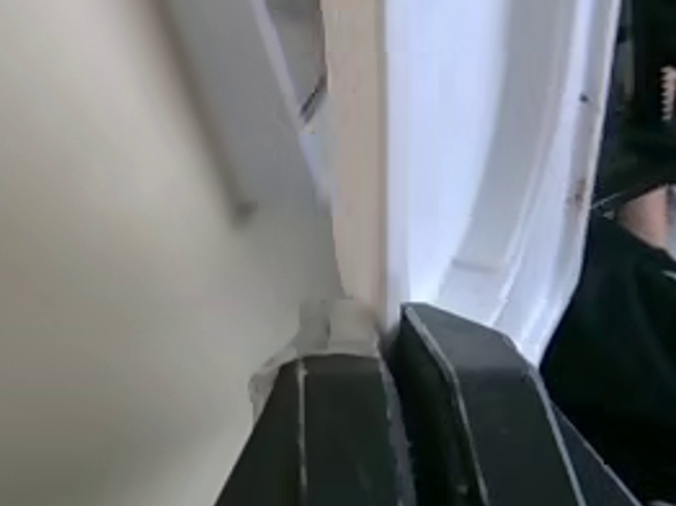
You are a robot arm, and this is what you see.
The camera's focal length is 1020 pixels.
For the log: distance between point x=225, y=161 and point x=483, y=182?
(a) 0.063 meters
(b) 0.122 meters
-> a
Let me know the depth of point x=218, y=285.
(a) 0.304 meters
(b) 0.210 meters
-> b
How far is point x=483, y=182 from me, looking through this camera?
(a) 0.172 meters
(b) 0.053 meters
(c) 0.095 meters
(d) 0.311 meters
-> a
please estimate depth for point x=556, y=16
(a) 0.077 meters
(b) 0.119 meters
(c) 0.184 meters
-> c
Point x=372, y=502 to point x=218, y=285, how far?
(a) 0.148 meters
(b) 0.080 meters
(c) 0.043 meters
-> a
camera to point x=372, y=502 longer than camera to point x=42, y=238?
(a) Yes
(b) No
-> b
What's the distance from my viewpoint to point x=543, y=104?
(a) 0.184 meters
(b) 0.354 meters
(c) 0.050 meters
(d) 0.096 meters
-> a
